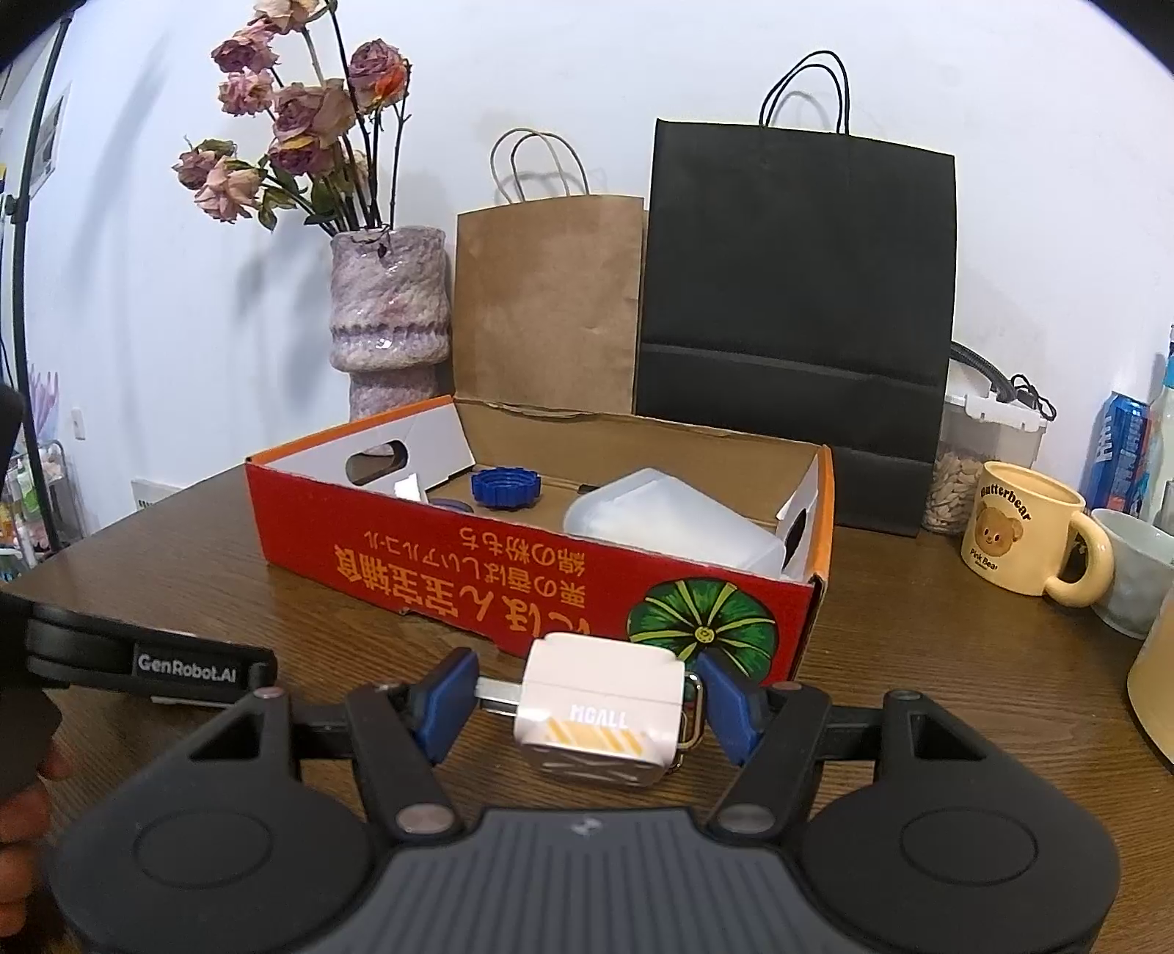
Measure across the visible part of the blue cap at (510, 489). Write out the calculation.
Physical size ~ 5.5 cm
Edge pixels: (470, 489), (541, 489)
Size in pixels = 541 - 470 = 71 px
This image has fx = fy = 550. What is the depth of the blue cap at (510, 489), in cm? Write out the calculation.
Depth = focal length * physical size / size in pixels = 550 * 5.5 / 71 = 42.6 cm
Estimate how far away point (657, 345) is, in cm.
42.5
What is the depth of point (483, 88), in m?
0.467
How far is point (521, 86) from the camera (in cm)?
45.6
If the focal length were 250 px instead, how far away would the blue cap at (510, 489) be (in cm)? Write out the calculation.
Depth = focal length * physical size / size in pixels = 250 * 5.5 / 71 = 19.4 cm
